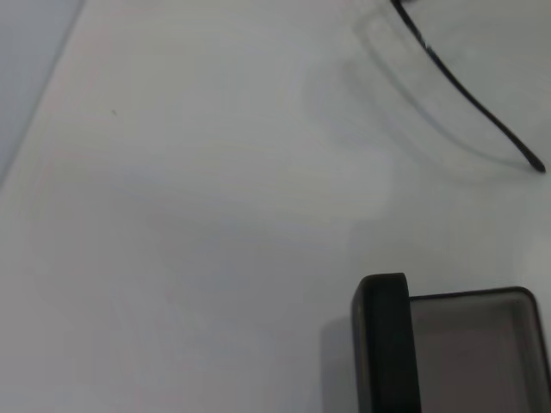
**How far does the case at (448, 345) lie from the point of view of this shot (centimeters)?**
About 25.7 centimeters.

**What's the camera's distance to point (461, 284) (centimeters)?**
About 27.1 centimeters.

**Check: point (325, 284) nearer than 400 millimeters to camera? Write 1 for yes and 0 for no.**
1

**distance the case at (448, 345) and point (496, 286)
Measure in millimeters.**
About 39 millimeters.

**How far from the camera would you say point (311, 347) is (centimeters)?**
About 28.3 centimeters.

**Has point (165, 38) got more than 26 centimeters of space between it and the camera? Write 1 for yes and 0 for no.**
1

